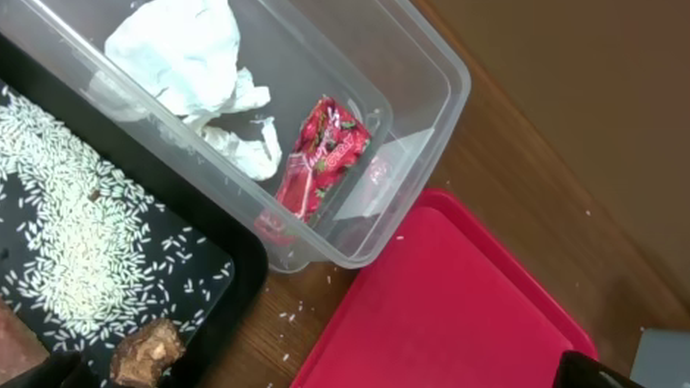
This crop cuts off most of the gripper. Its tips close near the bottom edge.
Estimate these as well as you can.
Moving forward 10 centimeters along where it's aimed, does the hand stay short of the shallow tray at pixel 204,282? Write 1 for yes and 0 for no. 1
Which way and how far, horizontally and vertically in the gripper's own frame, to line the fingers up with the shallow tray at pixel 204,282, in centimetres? 8.3 centimeters left / 12.0 centimeters down
